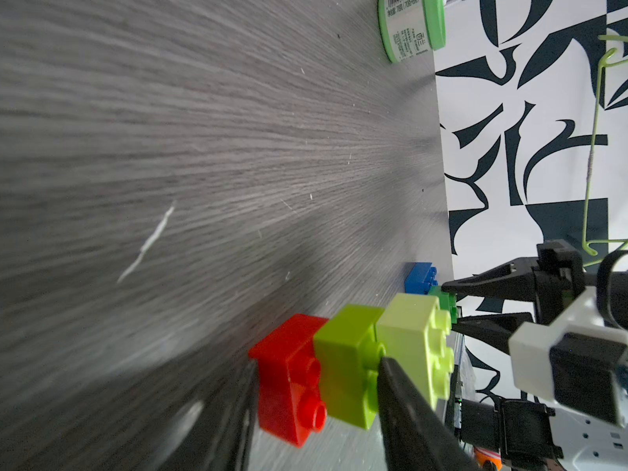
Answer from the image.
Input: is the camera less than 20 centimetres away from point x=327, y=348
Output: yes
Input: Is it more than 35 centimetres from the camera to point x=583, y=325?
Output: no
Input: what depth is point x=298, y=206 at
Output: The depth of point x=298, y=206 is 12.0 centimetres.
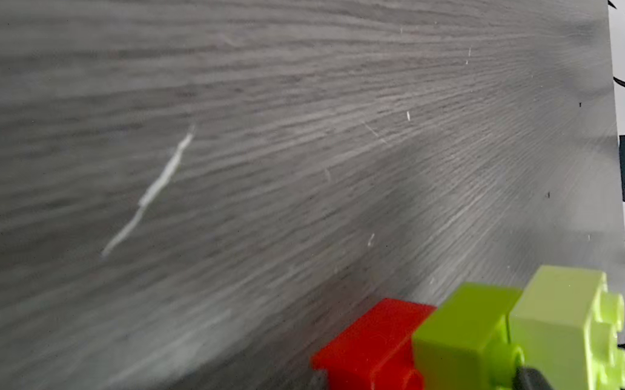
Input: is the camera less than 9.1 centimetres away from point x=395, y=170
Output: no
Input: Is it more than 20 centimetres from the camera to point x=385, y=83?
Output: no
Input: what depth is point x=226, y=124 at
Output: The depth of point x=226, y=124 is 8.0 centimetres.
